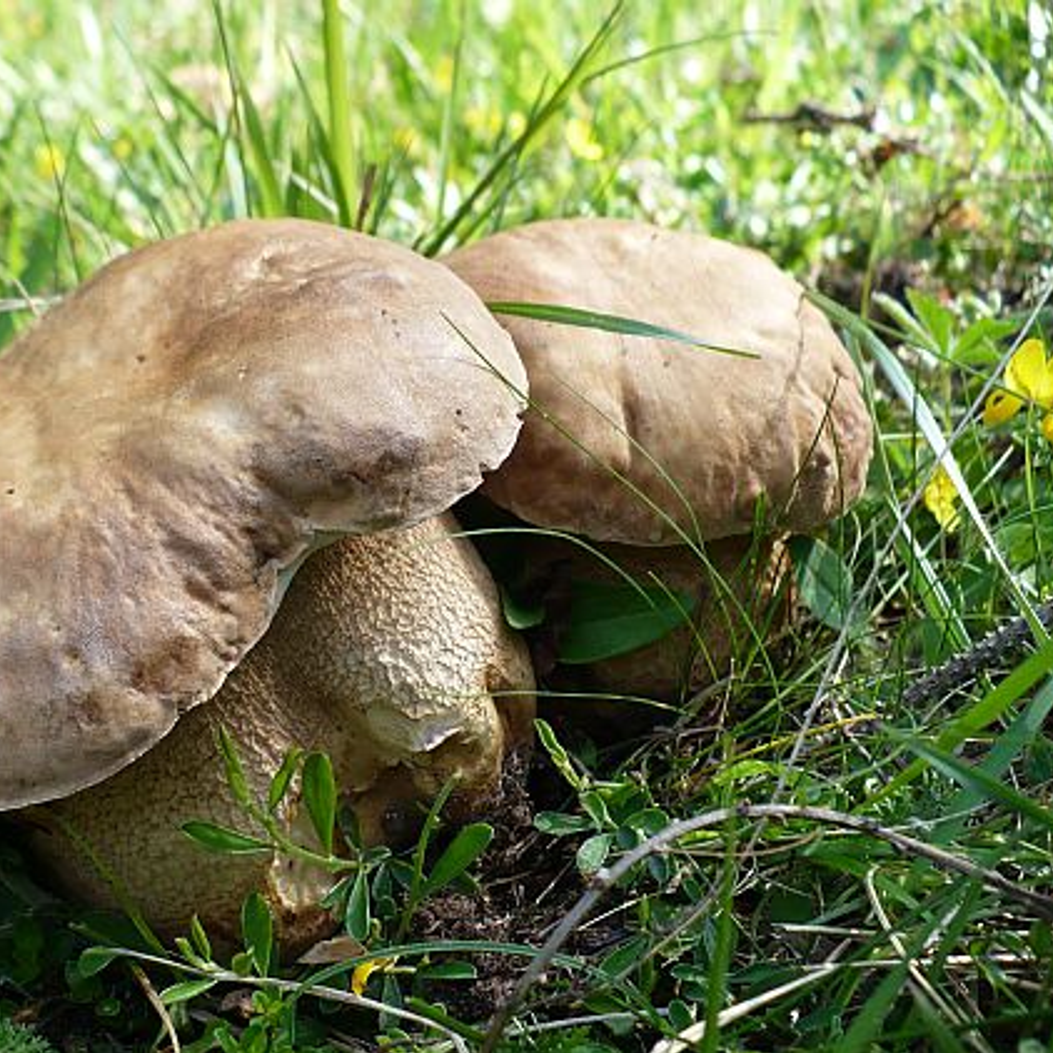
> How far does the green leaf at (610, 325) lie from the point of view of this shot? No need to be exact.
36 cm, roughly.
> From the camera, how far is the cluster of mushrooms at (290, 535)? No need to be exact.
Around 34 cm.
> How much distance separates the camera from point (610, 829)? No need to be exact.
Point (610, 829) sits about 35 cm away.
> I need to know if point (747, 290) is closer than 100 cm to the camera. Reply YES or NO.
YES
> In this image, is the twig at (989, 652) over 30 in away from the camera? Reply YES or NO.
NO
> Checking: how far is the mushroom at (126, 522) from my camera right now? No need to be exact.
33 cm, roughly.
